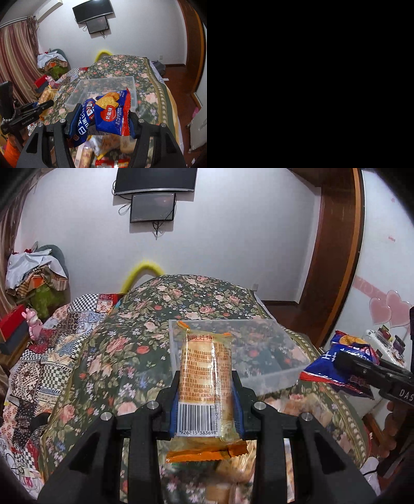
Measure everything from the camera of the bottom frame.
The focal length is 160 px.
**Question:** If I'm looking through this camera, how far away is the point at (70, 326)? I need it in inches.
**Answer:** 27.0 in

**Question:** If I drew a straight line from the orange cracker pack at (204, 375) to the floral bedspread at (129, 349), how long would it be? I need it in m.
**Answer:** 0.281 m

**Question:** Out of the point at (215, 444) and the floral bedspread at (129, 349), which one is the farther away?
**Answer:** The floral bedspread at (129, 349)

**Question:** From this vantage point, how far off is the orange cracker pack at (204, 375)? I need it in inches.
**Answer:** 3.8 in

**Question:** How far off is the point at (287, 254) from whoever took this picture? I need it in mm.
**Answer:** 1686 mm

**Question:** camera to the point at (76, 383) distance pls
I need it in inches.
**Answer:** 11.1 in

